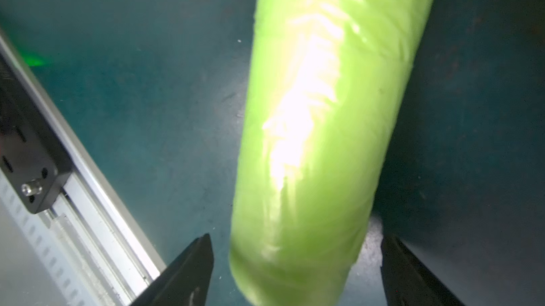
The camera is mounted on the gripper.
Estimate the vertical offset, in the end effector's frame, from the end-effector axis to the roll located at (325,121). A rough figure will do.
Estimate: 60 mm up.

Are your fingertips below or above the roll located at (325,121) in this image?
In the image, the fingertips are below the roll located at (325,121).

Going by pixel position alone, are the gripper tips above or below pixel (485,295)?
The gripper tips appear above pixel (485,295) in the image.

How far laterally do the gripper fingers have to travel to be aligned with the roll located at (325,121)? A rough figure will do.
Just about 5 mm right.

